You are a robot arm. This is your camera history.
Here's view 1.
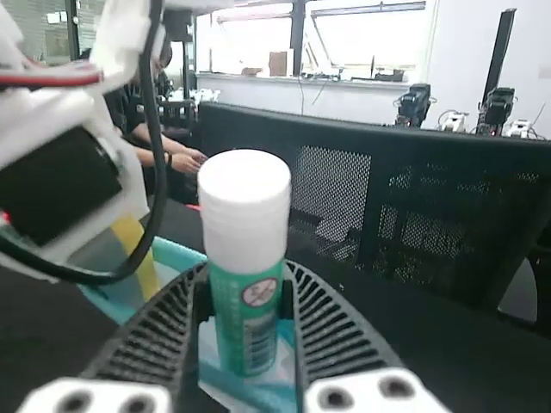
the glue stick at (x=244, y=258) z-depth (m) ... 0.100
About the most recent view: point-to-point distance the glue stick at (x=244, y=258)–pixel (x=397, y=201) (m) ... 0.388
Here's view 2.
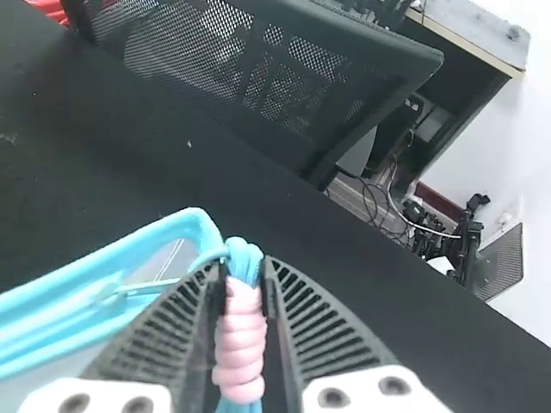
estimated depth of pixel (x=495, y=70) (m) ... 1.078
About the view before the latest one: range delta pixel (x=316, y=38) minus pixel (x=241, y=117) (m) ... 2.057
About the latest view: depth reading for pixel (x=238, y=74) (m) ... 0.481
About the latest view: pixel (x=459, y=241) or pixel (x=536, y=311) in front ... pixel (x=536, y=311)
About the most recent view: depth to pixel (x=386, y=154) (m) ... 1.269
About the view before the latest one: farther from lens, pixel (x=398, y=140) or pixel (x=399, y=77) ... pixel (x=399, y=77)
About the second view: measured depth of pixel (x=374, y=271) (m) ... 0.425
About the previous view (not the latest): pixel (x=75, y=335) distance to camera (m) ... 0.360
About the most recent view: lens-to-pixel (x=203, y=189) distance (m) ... 0.423
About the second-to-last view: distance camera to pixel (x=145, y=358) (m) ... 0.085
